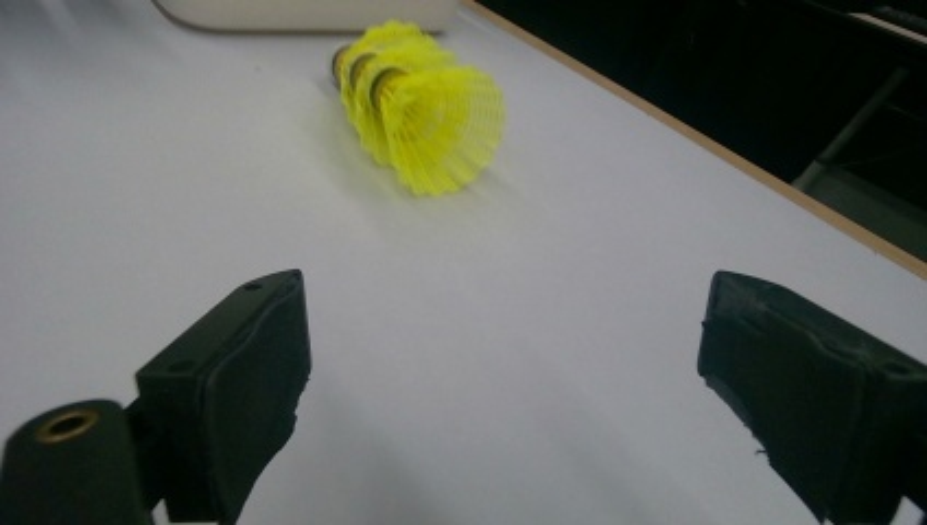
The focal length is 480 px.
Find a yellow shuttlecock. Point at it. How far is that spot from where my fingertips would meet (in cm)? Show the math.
Where the fingertips would meet: at (500, 299), depth ≈ 11.2 cm
Yellow shuttlecock: at (423, 103), depth ≈ 23.8 cm
Forward = object depth - fingertip depth = 23.8 - 11.2 = 12.6 cm
Right of the fingertips ≈ -2.8 cm
Down from the fingertips ≈ -8.9 cm
Total distance = √(forward² + right² + down²) = √(12.6² + (-2.8)² + (-8.9)²) = 15.7 cm
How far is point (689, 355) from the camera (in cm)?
20.5
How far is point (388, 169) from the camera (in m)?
0.25
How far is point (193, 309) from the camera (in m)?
0.16
